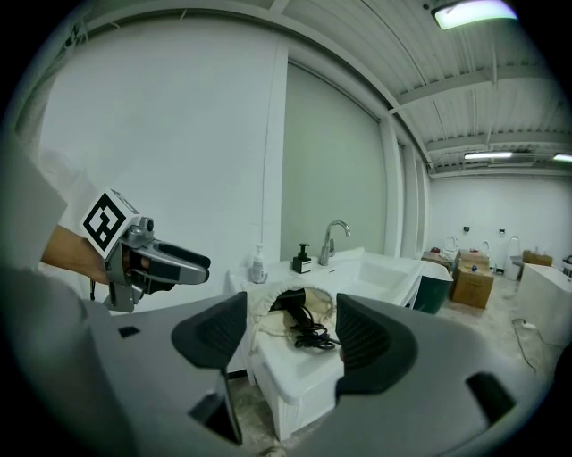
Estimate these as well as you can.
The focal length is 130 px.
Q: I need to know: is the bag at (268, 324) over 0.1 m from the camera? (Y/N)
A: Y.
Q: in the picture how much farther away point (315, 274) is than the black hair dryer at (290, 303)
[m] Just the number.
A: 0.293
Q: How long would a straight line from the black hair dryer at (290, 303) to the bag at (268, 324) be? [m] Just the number.
A: 0.093
Q: Depth reading at point (226, 120)? [m] Just the number.
A: 0.504
